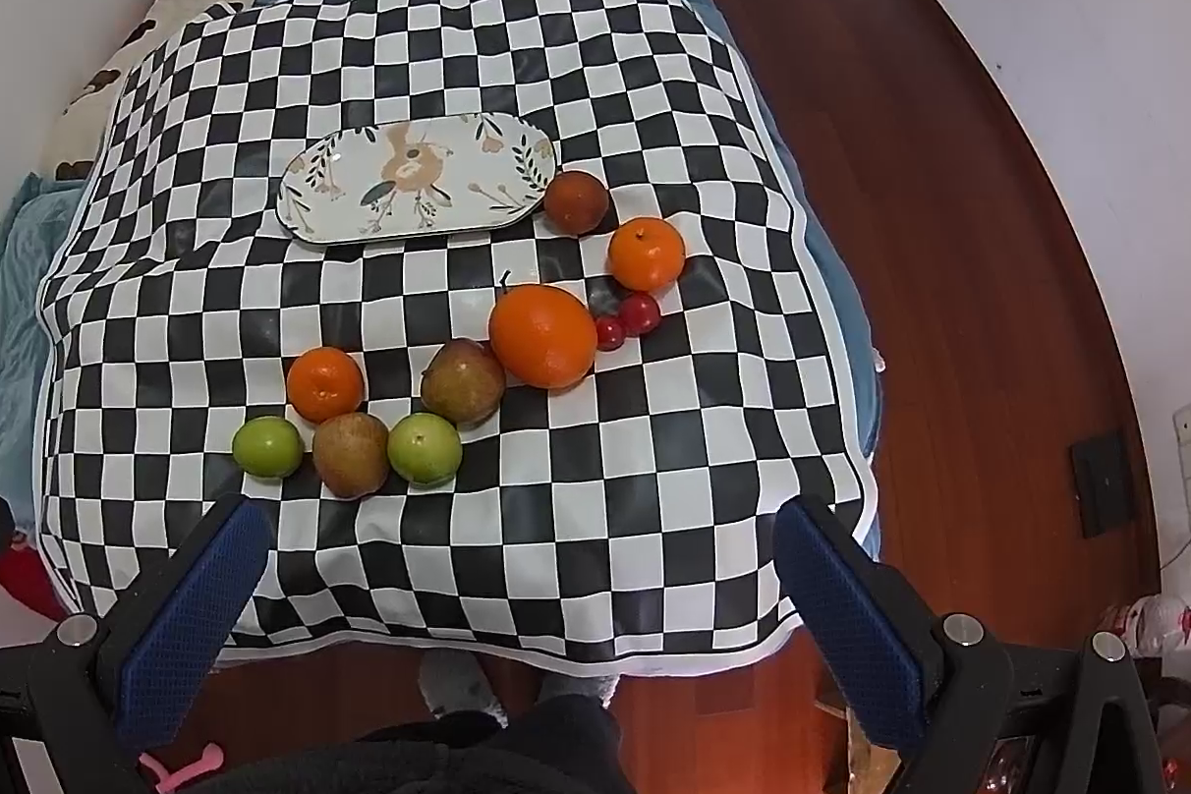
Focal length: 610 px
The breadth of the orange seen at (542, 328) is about 0.082 m.
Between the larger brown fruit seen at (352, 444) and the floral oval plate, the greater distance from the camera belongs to the floral oval plate.
